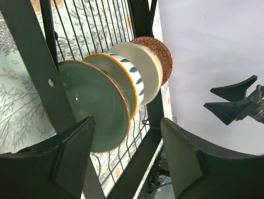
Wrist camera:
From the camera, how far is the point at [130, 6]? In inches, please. 14.5in
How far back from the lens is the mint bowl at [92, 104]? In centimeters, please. 18.6cm
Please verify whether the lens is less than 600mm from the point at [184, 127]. no
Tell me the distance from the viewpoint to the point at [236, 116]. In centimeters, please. 41.4cm
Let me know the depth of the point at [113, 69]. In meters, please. 0.209m
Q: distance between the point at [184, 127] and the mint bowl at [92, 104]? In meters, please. 0.743m
